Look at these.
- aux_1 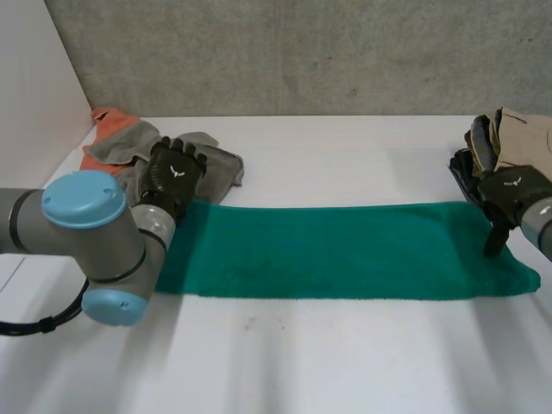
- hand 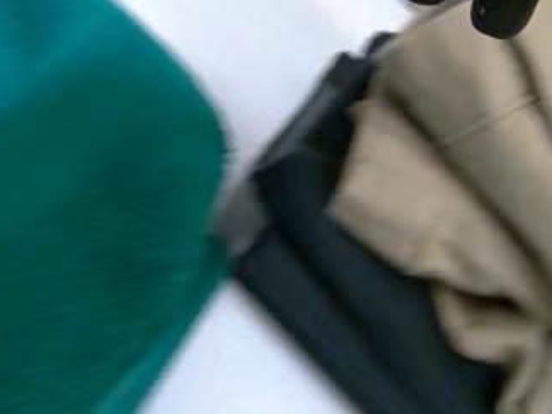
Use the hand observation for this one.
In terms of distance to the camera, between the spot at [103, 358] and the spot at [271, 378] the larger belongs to the spot at [271, 378].
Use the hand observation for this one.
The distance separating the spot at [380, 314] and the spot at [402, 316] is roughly 0.8 cm.
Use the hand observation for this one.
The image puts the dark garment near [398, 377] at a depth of 24.9 cm.
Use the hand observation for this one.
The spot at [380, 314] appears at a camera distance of 24.3 cm.
